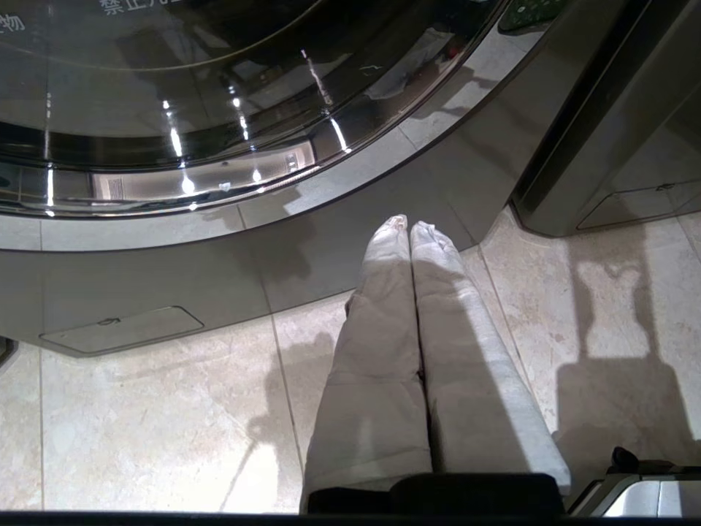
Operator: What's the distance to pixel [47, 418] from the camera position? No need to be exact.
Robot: 66 centimetres.
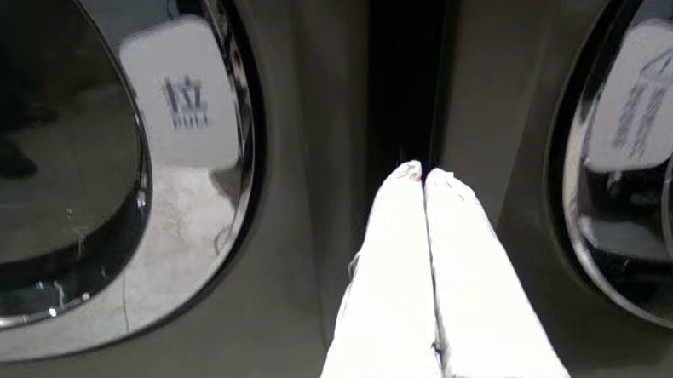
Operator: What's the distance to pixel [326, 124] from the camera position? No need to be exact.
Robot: 35 centimetres.
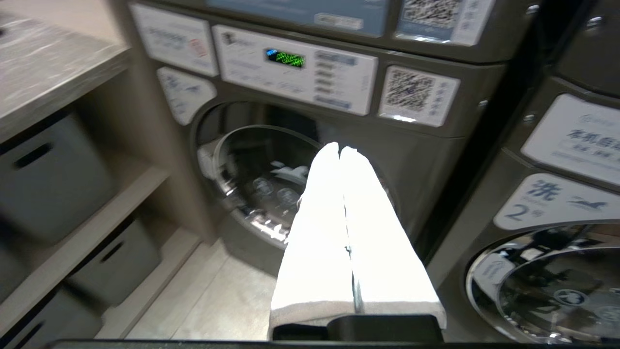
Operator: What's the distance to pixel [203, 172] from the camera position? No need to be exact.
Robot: 91 centimetres.
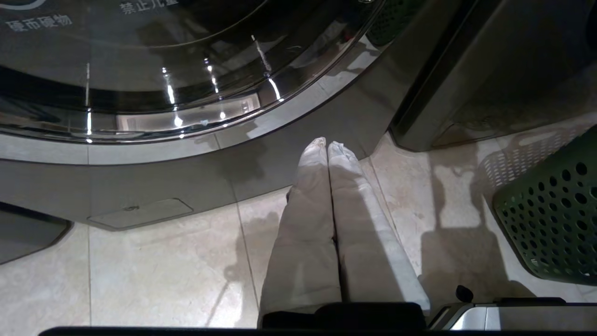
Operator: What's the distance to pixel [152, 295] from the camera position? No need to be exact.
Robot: 63 centimetres.
